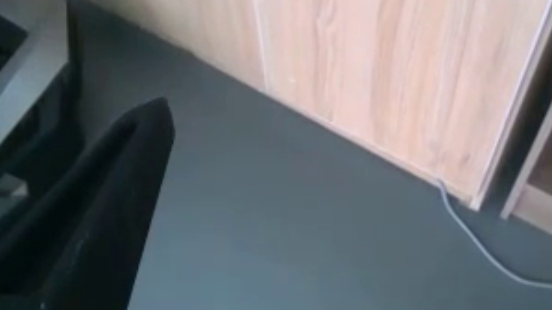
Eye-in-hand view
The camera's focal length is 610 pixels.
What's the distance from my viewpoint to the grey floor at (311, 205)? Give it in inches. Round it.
42 in or so.

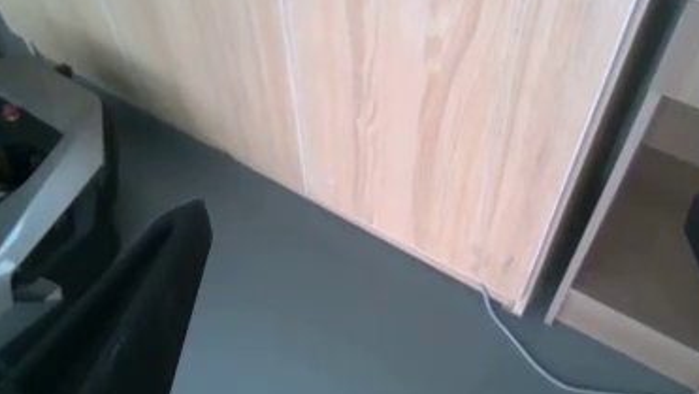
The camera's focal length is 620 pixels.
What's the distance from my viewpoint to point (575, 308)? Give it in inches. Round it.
39 in or so.

